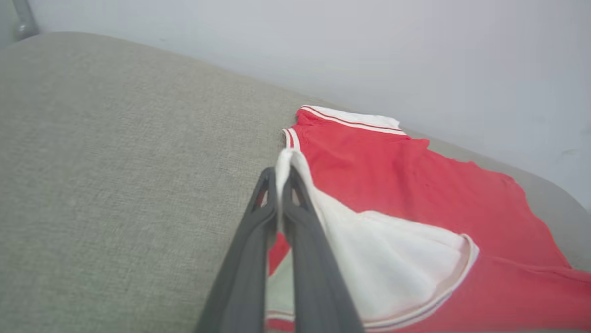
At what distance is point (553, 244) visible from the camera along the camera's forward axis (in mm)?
342

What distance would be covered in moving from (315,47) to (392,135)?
261 mm

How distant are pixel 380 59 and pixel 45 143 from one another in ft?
1.77

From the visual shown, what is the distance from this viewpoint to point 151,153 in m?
0.22

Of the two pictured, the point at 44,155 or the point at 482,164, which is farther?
the point at 482,164

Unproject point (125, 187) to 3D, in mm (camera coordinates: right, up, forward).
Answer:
(-139, -18, 195)

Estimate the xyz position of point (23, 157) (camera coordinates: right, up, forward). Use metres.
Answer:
(-0.221, 0.007, 0.183)

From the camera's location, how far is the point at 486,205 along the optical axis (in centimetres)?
34.5

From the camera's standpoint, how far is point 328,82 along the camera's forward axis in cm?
54.7

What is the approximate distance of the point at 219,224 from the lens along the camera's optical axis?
201 mm

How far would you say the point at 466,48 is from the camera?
0.48 meters

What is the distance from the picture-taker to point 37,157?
7.37 inches

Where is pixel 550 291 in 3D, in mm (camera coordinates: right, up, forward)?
(295, -146, 271)

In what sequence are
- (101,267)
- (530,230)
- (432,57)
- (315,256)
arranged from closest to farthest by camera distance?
1. (315,256)
2. (101,267)
3. (530,230)
4. (432,57)

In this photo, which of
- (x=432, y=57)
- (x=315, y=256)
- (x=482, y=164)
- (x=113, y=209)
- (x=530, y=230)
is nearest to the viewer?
(x=315, y=256)

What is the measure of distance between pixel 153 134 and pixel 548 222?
58.5cm

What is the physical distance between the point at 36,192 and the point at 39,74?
0.17m

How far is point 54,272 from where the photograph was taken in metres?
0.15

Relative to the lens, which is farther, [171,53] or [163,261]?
[171,53]

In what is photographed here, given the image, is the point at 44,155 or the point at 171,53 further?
the point at 171,53

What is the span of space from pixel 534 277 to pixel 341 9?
1.615 ft

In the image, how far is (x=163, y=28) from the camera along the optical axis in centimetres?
47.6

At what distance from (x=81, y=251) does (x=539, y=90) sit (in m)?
0.84
